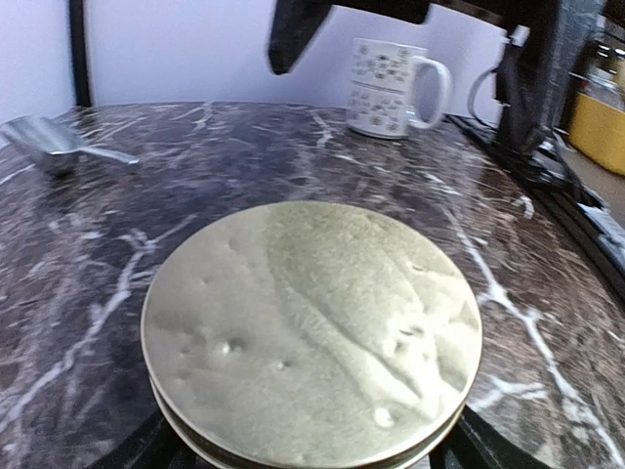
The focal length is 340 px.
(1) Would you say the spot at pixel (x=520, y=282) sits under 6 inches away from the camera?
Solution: No
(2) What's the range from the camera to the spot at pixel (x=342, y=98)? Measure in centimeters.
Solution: Looks like 57.7 centimeters.
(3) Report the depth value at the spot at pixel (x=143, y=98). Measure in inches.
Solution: It's 23.2 inches away.
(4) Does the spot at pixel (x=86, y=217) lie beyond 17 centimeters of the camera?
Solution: Yes
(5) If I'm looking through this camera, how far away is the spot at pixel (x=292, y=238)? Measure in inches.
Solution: About 3.6 inches from the camera.
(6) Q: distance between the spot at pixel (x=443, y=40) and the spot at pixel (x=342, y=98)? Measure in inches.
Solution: Straight line: 8.8 inches.
